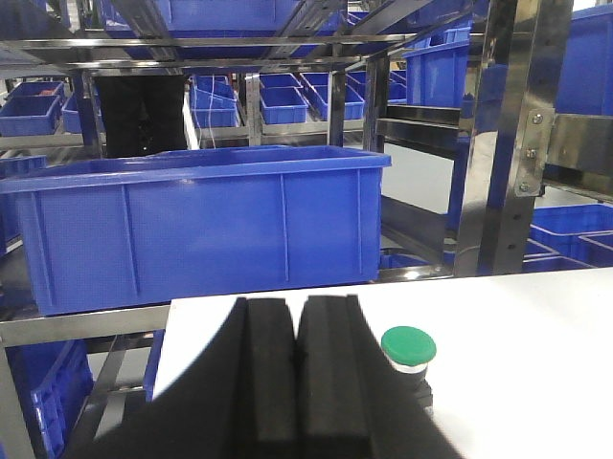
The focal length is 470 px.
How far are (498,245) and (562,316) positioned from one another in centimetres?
24.3

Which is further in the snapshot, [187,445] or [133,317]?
[133,317]

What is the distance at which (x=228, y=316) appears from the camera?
110 mm

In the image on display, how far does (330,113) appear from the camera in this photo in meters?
1.318

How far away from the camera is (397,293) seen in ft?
1.712

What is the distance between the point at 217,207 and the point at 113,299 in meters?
0.170

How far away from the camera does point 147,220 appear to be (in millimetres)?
571

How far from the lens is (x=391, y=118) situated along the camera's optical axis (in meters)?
1.227

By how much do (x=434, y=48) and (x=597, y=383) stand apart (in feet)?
3.088

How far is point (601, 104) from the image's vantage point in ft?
2.189

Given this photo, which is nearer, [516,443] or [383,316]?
[516,443]

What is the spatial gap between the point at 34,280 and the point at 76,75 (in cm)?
65.9

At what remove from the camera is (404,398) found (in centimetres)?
7.8

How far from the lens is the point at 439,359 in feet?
1.375

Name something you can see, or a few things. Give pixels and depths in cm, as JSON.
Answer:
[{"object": "small green-capped mushroom-head push button", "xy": [409, 346], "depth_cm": 32.2}, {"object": "white flat bench", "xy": [536, 363], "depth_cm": 41.1}]

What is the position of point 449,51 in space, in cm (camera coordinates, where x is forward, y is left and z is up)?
(110.9, -36.2, 36.7)

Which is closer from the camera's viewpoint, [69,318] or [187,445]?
[187,445]

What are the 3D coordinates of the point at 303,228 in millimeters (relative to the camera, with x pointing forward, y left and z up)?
(607, -12, -25)
